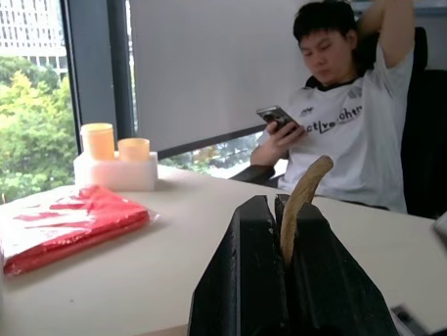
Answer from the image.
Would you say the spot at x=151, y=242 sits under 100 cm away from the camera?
yes

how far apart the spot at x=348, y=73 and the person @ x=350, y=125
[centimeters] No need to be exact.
14 cm

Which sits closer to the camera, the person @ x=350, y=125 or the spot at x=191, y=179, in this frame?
the spot at x=191, y=179

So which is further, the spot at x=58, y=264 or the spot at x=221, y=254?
the spot at x=58, y=264

